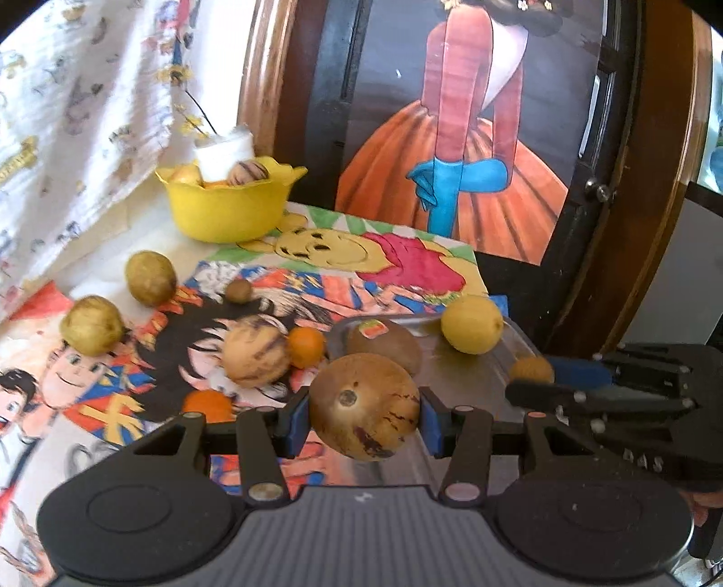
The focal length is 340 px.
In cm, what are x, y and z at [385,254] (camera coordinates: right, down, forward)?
(3.2, -8.7, 49.4)

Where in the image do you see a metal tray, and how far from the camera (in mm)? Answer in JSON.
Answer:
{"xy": [457, 375], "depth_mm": 285}

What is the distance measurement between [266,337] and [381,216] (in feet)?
2.114

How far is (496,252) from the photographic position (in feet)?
2.773

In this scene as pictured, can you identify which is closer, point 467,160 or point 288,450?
point 288,450

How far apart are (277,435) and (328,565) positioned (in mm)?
63

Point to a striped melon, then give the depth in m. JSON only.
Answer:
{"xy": [253, 356], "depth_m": 0.218}

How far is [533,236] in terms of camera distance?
815 mm

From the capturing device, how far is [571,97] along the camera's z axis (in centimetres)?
59.3

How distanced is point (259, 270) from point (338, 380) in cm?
26.4

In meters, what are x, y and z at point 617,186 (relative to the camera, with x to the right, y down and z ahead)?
(0.686, -0.343, 0.668)

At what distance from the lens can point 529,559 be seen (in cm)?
3.6

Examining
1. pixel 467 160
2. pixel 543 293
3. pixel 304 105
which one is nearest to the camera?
pixel 304 105

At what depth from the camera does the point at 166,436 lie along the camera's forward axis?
0.077m

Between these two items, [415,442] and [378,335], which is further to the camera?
[378,335]

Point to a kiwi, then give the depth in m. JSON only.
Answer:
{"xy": [387, 345], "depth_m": 0.242}

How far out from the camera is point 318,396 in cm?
13.5

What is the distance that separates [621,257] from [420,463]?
79.3 cm

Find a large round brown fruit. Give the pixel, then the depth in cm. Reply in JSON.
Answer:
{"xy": [363, 405], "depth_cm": 12.6}

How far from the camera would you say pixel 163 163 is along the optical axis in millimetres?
392

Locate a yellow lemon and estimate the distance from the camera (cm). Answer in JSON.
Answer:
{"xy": [471, 323], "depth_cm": 28.4}

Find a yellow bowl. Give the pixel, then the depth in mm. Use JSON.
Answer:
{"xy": [225, 211], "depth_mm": 376}

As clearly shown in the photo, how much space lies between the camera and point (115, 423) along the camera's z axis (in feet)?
0.576
